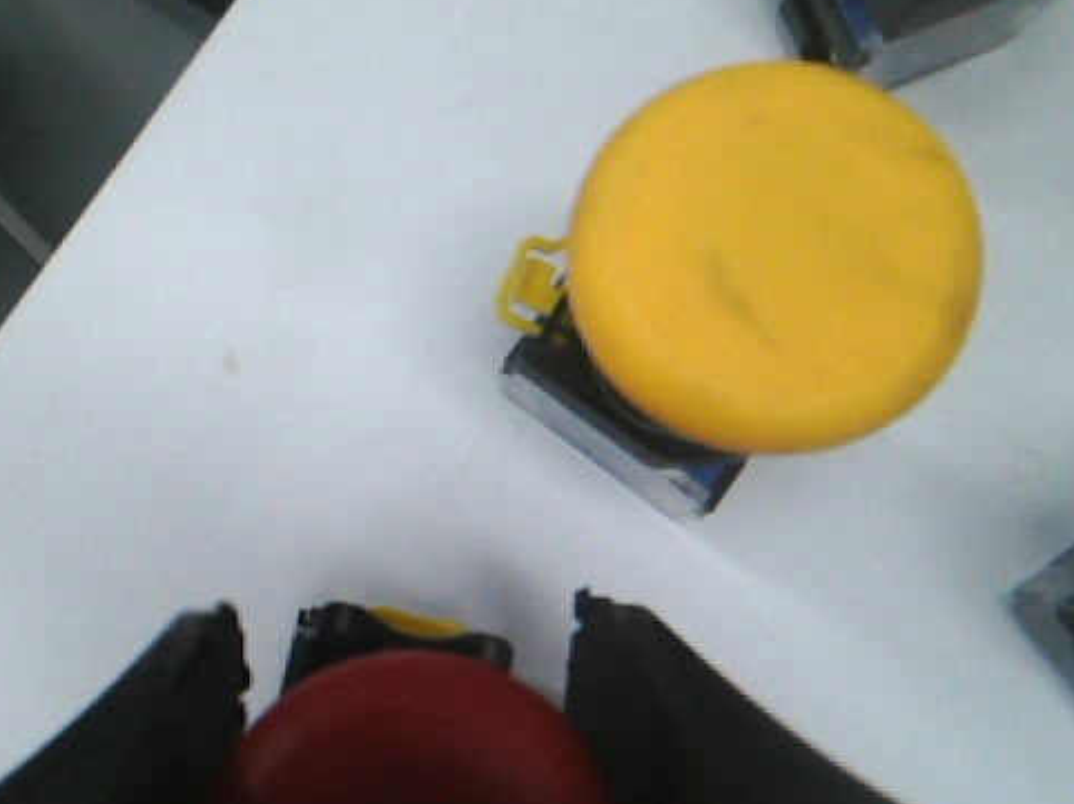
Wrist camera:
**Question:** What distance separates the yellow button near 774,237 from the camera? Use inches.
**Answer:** Close to 4.0in.

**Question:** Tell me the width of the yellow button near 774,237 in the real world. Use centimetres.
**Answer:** 3.7cm or so.

